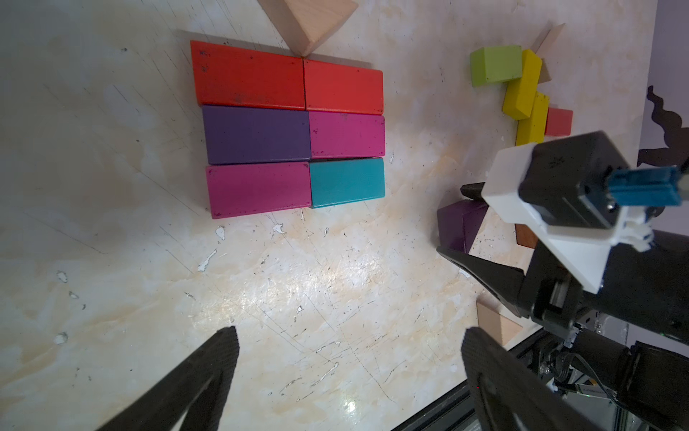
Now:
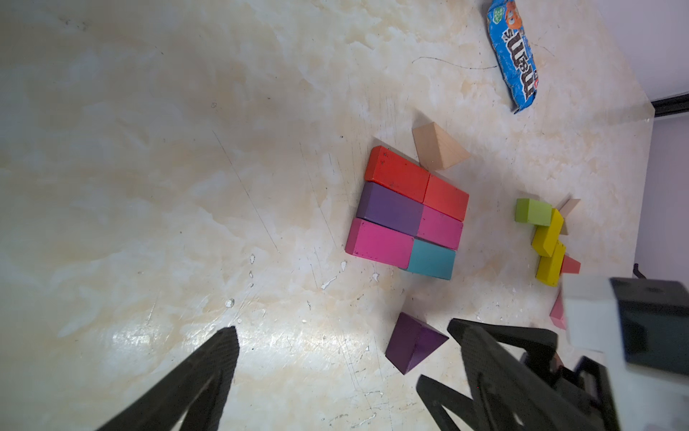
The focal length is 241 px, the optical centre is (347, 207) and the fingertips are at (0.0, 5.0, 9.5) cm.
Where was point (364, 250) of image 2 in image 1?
[230, 207]
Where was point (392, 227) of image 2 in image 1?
[266, 159]
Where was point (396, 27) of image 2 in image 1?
out of view
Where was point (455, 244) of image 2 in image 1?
[379, 148]
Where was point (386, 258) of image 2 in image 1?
[273, 204]
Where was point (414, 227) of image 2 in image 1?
[303, 147]
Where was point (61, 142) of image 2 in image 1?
out of view
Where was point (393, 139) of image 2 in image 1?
[227, 25]
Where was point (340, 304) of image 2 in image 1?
[238, 278]
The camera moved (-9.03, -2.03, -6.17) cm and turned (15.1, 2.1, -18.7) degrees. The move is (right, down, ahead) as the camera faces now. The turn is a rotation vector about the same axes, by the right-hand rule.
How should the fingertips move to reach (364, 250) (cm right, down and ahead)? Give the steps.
Same point in image 1: (230, 207)
Lens distortion: small
Without the rotation = (230, 207) rotated by (-15.1, -2.1, 18.7) degrees = (213, 230)
Shift in x = 213 - 364 = -151 px
Pixels from centre = 213 - 347 = -134 px
Depth = (focal length * move right - pixels from centre * move ahead) / shift = (241 * (-9.03) - (-134) * (-6.17)) / (-151) = (-2176.23 - 826.78) / (-151) = -3003.01 / (-151) = 19.9 cm
Right of the camera ~ 1.4 cm
Down from the camera ~ 3.4 cm
From the fingertips = (right, down, depth) - fingertips = (1.4, 3.4, 19.9) - (0.0, 5.0, 9.5) = (1.4, -1.6, 10.4) cm
Between the fingers? no
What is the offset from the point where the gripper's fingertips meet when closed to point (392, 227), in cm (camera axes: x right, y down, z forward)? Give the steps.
Same point in image 1: (266, 159)
Lens distortion: small
Without the rotation = (266, 159) rotated by (-15.1, -2.1, 18.7) degrees = (268, 198)
Shift in x = 268 - 392 = -124 px
Pixels from centre = 268 - 347 = -79 px
Depth = (focal length * move right - pixels from centre * move ahead) / shift = (241 * (-9.03) - (-79) * (-6.17)) / (-124) = (-2176.23 - 487.43) / (-124) = -2663.66 / (-124) = 21.5 cm
Right of the camera = (x - centre x) * depth / focal length = (392 - 347) * 21.5 / 241 = 4.0 cm
Down from the camera = (y - centre y) * depth / focal length = (227 - 207) * 21.5 / 241 = 1.8 cm
From the fingertips = (right, down, depth) - fingertips = (4.0, 1.8, 21.5) - (0.0, 5.0, 9.5) = (4.0, -3.2, 12.0) cm
Between the fingers? no
